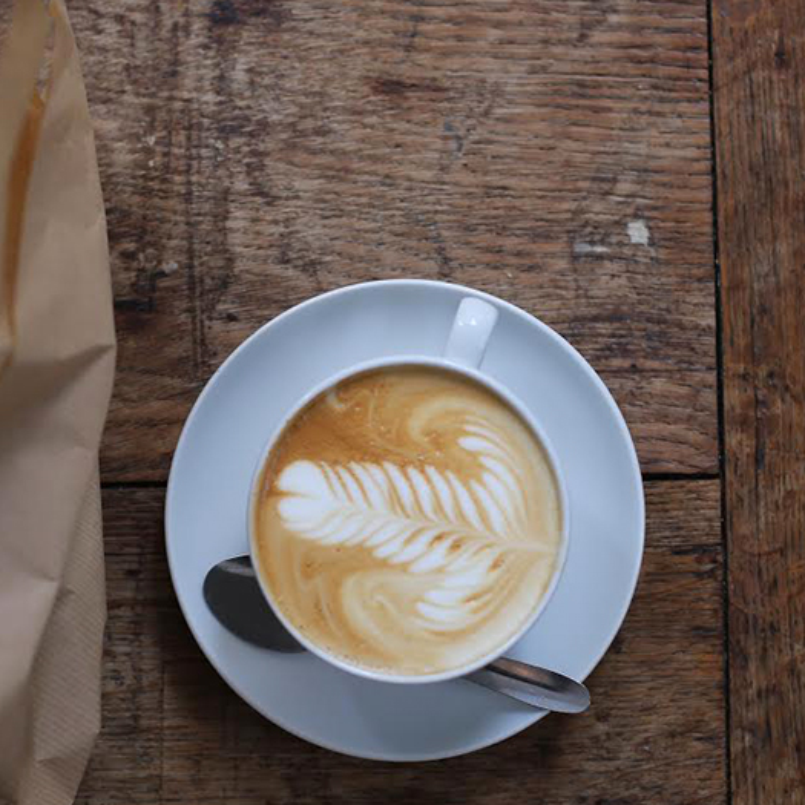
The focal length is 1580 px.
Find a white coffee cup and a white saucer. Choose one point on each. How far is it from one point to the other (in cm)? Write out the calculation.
White coffee cup: at (462, 365), depth ≈ 49.9 cm
White saucer: at (250, 430), depth ≈ 53.2 cm
Gap across the image ≈ 7.1 cm
Depth gap = 53.2 - 49.9 = 3.3 cm
Straight-line distance = √(gap across the image² + depth gap²) = √(7.1² + 3.3²) = 7.8 cm
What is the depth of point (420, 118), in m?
0.558
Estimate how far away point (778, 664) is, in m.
0.544
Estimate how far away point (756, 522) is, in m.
0.548
